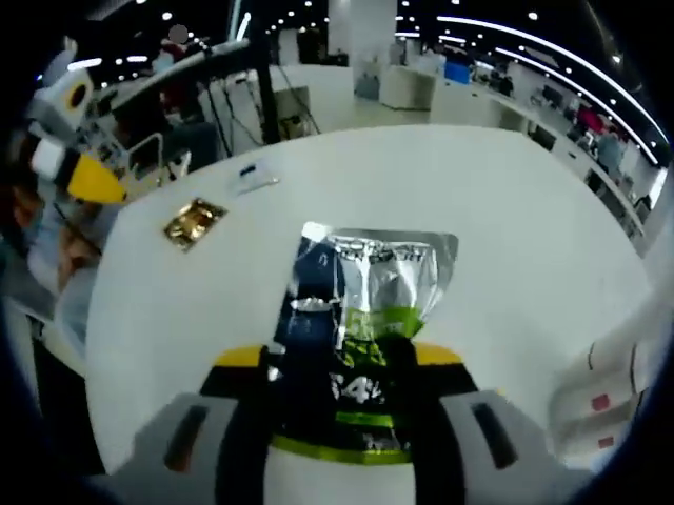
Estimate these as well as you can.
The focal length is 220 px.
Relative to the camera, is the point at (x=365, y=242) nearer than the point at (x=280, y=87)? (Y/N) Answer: Y
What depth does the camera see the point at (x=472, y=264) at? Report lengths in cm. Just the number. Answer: 17.1
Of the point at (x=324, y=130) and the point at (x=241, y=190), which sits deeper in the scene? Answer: point at (x=324, y=130)
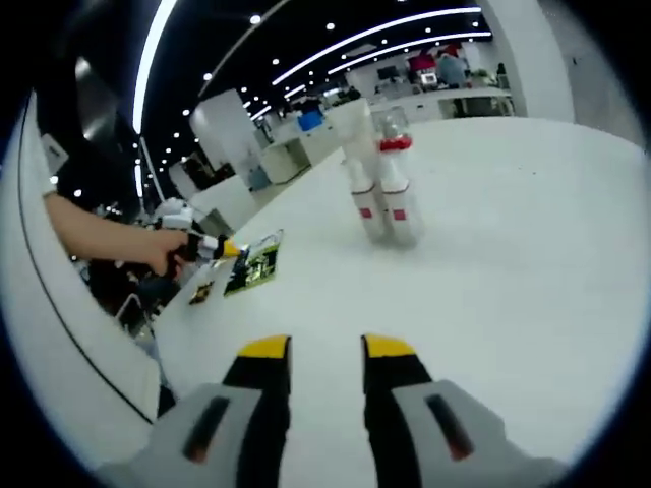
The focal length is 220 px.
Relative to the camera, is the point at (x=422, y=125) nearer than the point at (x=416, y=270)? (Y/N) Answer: N
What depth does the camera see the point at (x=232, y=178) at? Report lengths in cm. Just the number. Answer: 187.8
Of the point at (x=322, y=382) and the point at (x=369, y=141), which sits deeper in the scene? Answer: point at (x=369, y=141)
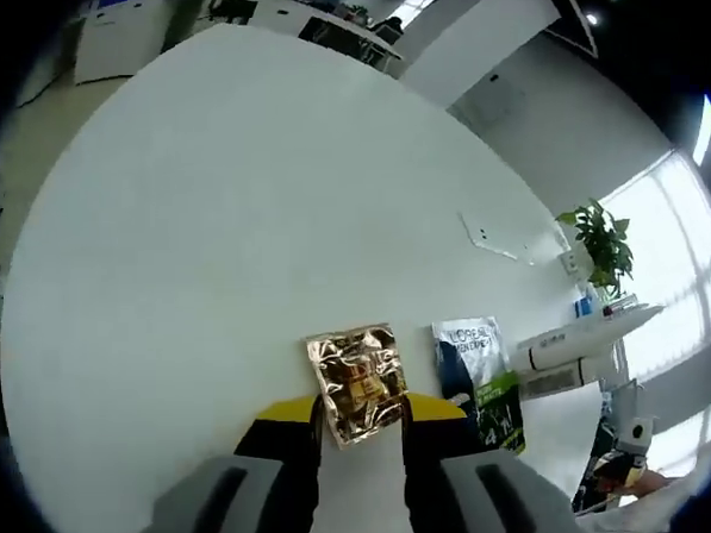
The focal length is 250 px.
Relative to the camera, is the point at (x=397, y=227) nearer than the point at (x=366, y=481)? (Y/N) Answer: N
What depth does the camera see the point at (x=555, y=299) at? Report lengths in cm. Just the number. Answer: 44.7
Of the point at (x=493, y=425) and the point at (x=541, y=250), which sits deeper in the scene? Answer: point at (x=541, y=250)
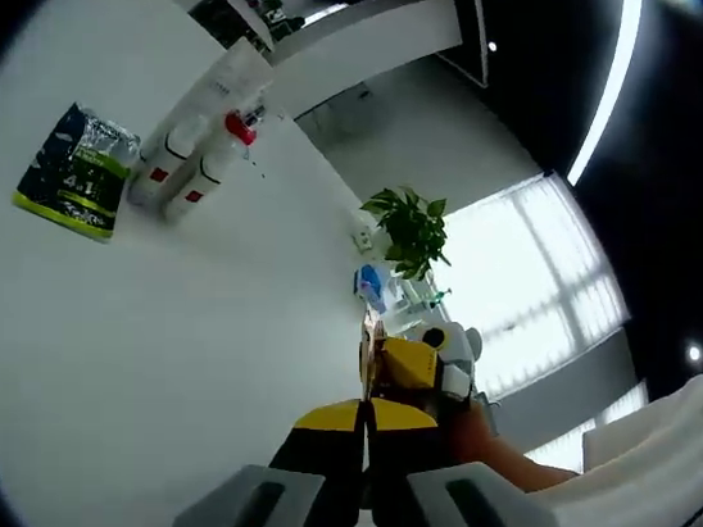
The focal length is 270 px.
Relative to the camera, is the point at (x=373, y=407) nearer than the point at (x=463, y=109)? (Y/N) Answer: Y
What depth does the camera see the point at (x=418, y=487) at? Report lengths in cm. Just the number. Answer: 4.7
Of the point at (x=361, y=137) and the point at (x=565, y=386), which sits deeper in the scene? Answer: point at (x=361, y=137)
